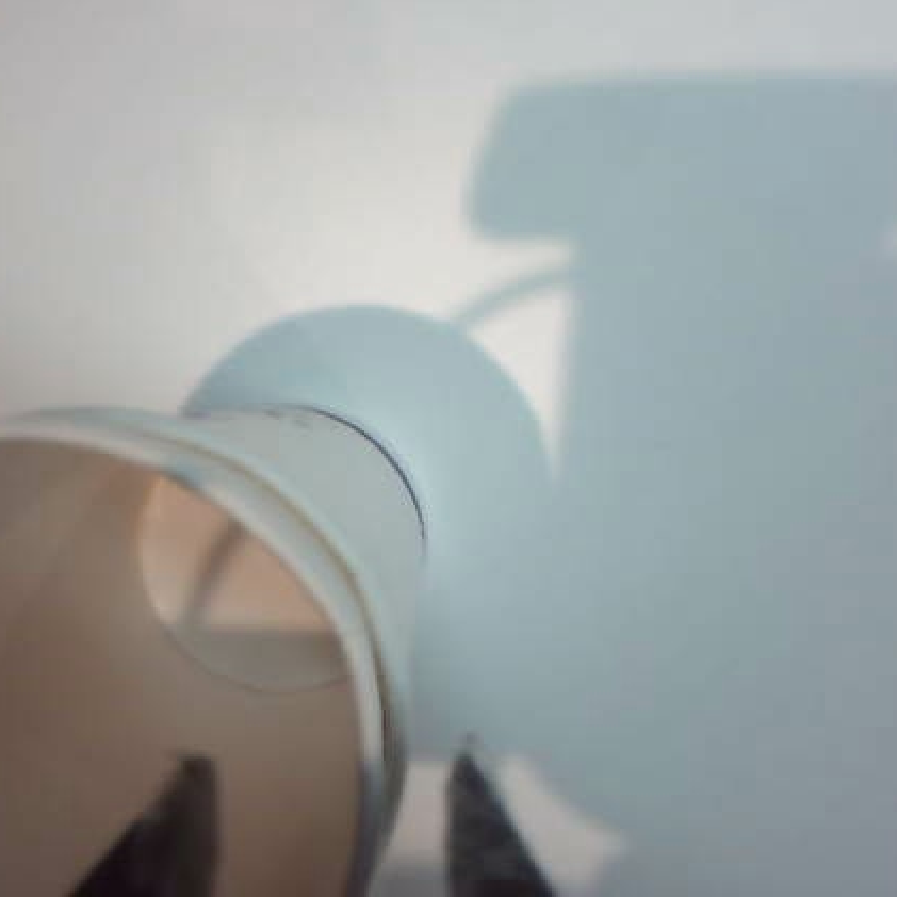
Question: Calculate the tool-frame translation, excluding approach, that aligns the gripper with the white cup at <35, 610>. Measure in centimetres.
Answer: 5.2 cm left and 2.5 cm down

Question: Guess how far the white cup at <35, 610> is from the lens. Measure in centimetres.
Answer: about 14.8 cm

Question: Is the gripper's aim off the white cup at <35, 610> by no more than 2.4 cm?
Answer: no

